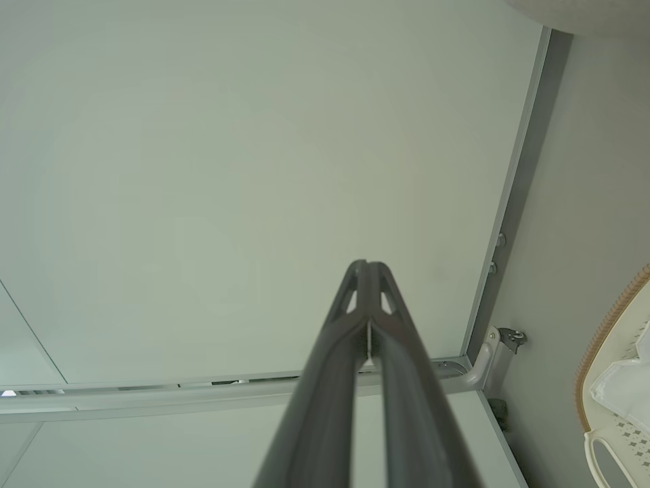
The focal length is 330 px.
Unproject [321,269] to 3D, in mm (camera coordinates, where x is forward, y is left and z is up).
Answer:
(805, 7, -62)

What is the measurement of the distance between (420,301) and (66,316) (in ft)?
2.837

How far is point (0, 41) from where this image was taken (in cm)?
54.1

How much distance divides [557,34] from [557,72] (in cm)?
7.0

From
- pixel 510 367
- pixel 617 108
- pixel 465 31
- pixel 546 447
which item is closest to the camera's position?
pixel 617 108

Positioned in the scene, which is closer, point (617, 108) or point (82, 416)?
point (617, 108)

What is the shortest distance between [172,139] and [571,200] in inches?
30.06

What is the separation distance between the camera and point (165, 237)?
73.5 centimetres

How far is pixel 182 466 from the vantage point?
751mm

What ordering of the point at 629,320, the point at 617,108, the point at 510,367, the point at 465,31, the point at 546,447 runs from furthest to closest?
the point at 510,367, the point at 546,447, the point at 465,31, the point at 617,108, the point at 629,320

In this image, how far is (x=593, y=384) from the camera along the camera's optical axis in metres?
0.408

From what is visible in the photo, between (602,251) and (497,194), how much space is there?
24.3cm

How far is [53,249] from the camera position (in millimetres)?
733

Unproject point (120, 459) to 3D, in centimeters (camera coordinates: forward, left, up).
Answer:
(76.7, 45.5, -48.1)

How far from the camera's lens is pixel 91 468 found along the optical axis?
2.467 feet

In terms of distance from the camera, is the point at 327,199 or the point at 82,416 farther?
the point at 82,416

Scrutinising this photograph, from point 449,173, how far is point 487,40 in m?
0.251

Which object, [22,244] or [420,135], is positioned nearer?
[420,135]

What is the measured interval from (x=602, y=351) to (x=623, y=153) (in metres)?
0.322

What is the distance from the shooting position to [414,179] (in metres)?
0.701

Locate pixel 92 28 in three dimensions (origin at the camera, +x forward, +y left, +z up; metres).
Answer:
(0.542, 0.367, 0.340)

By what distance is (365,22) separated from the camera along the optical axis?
56.2 centimetres

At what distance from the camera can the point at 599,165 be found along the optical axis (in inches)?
20.78
